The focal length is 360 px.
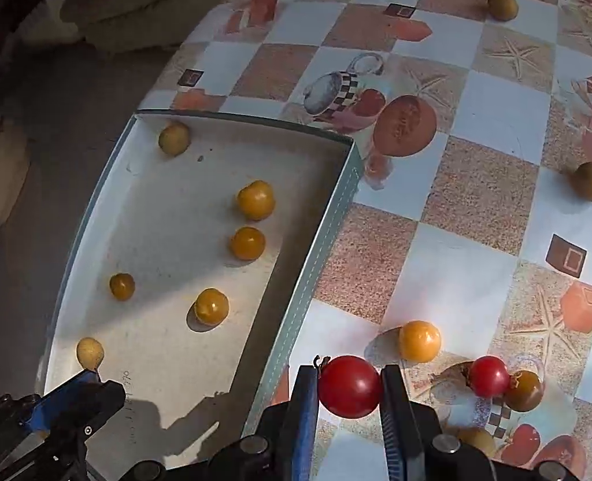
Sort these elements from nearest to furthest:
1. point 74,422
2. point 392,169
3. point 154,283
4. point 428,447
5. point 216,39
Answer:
point 428,447, point 74,422, point 392,169, point 154,283, point 216,39

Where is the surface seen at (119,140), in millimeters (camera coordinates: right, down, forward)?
(-156, -91, 277)

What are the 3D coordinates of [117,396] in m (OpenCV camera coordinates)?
(-0.109, 0.087, 0.177)

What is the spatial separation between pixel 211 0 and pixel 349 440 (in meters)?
1.101

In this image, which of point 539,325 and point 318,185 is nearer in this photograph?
point 539,325

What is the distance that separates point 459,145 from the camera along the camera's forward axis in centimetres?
20.9

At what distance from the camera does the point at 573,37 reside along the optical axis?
19.8cm

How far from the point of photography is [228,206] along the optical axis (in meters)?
0.253

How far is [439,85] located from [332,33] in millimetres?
114

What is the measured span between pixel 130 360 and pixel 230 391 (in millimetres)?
96

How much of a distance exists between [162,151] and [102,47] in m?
1.546

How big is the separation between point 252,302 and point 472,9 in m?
0.305

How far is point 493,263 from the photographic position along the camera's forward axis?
18.1 cm

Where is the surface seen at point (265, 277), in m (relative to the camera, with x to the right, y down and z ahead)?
(-0.020, 0.024, 0.227)

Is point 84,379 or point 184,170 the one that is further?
point 184,170

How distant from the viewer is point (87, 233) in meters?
0.274

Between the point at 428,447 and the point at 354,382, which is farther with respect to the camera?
the point at 354,382

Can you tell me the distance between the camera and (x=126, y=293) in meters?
0.253

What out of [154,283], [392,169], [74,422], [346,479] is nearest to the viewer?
[74,422]

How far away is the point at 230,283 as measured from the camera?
0.234 metres

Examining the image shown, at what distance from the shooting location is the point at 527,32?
8.43 inches

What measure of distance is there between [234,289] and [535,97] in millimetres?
252

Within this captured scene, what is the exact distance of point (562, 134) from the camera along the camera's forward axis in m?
0.184
